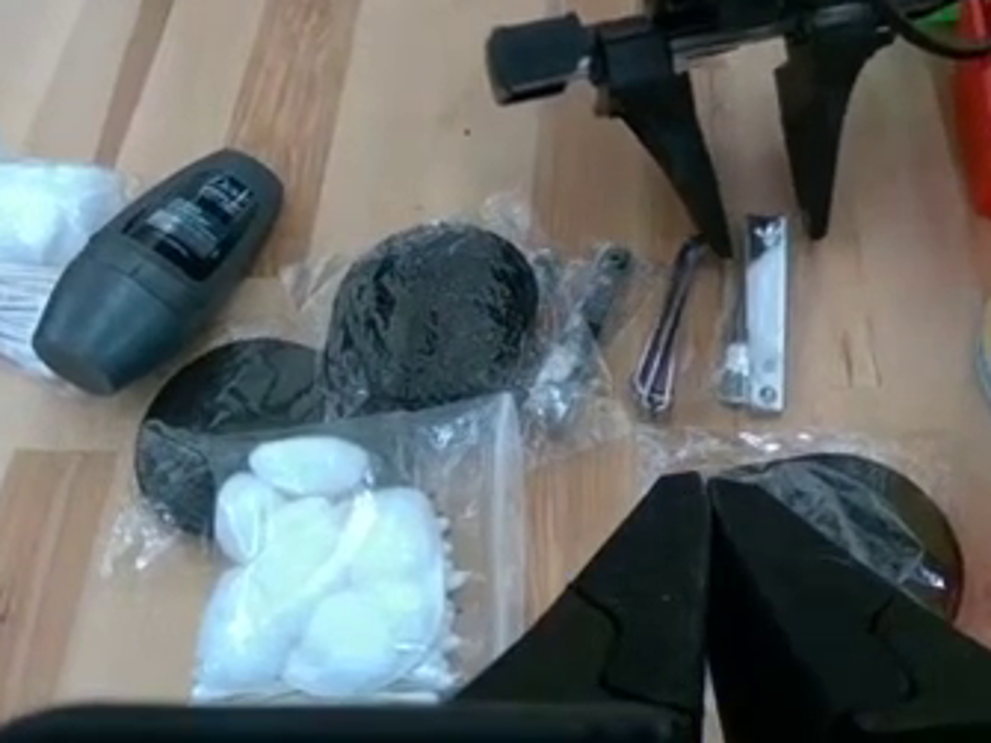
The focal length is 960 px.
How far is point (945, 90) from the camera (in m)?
0.425
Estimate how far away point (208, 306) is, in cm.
34.4
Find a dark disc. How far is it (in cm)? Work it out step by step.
Pixel: (241, 395)
Opposite edges: (145, 501), (298, 344)
Span in the image = √((298 - 145)² + (501 - 344)²) = 219 px
Actual span ≈ 7.3 cm
Depth = focal length · actual span / span in the image = 960 · 7.3 / 219 = 32.0 cm
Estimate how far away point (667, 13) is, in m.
0.338
